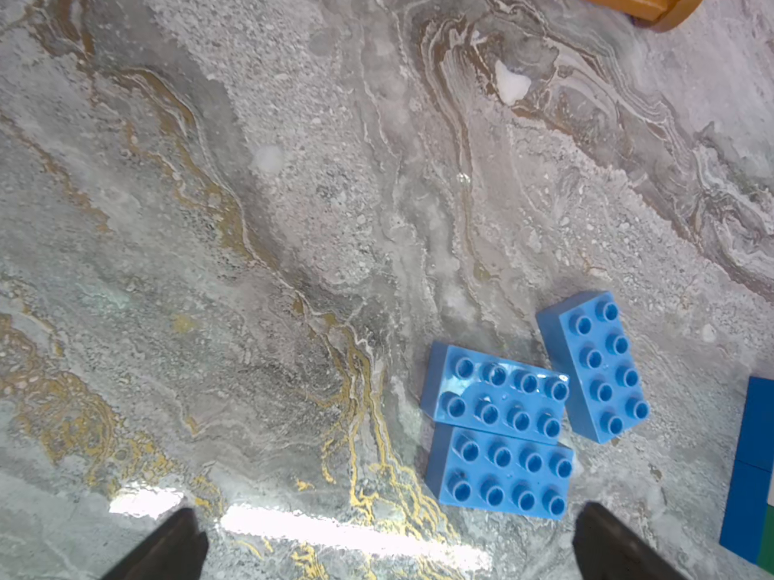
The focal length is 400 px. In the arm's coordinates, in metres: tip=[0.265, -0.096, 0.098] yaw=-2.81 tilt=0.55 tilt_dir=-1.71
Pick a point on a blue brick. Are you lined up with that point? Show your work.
Blue brick: at (581, 330)
Going straight down, the gripper lands at: (339, 420)
Offset right in the image ~ 0.110 m
Offset up in the image ~ 0.038 m
Image right, in the arm's axes = (cos(yaw), sin(yaw)) = (cos(-2.81), sin(-2.81)) = (-0.946, -0.326)
Image up, in the arm's axes = (-sin(yaw), cos(yaw)) = (0.326, -0.946)
Move = offset right * image right + offset up * image up = 0.110 * (-0.946, -0.326) + 0.038 * (0.326, -0.946) = (-0.092, -0.072) m
Target = tip + move = (0.265, -0.096) + (-0.092, -0.072) = (0.173, -0.168) m
Distance to move = sqrt((-0.092)**2 + (-0.072)**2) = 0.117 m
Lined up (within 0.02 m)? 0.117 >= 0.02, so no
